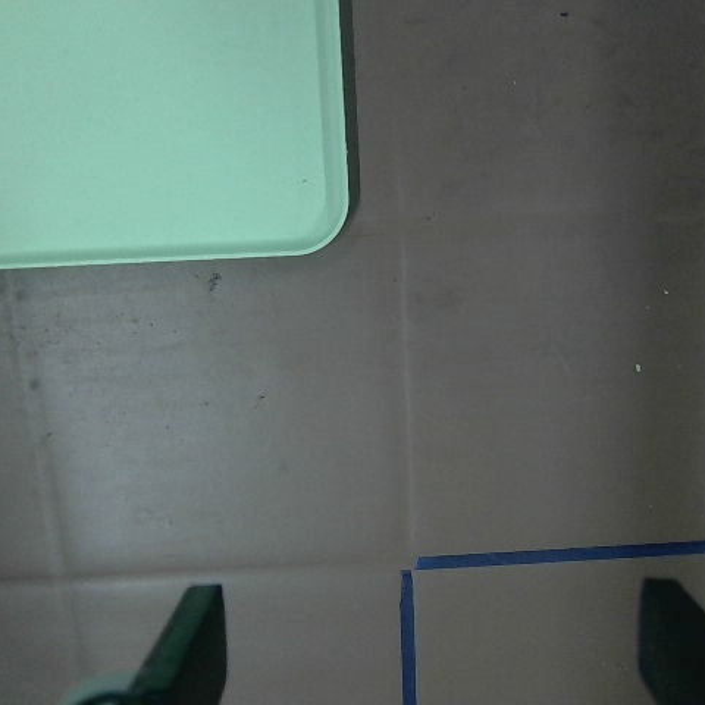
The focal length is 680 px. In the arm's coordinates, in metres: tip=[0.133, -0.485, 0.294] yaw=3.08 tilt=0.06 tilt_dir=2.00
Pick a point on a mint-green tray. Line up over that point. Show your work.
Mint-green tray: at (82, 131)
Going straight down, the gripper lands at: (387, 373)
Offset right in the image: about -0.181 m
Offset up in the image: about 0.154 m
Image right, in the arm's axes = (cos(yaw), sin(yaw)) = (cos(3.08), sin(3.08)) = (-0.998, 0.062)
Image up, in the arm's axes = (-sin(yaw), cos(yaw)) = (-0.062, -0.998)
Move = offset right * image right + offset up * image up = -0.181 * (-0.998, 0.062) + 0.154 * (-0.062, -0.998) = (0.171, -0.165) m
Goal = tip + move = (0.133, -0.485) + (0.171, -0.165) = (0.304, -0.650) m
Length of the move = sqrt(0.171^2 + (-0.165)^2) = 0.238 m
Lined up before moving (within 0.02 m)? 0.238 >= 0.02, so no
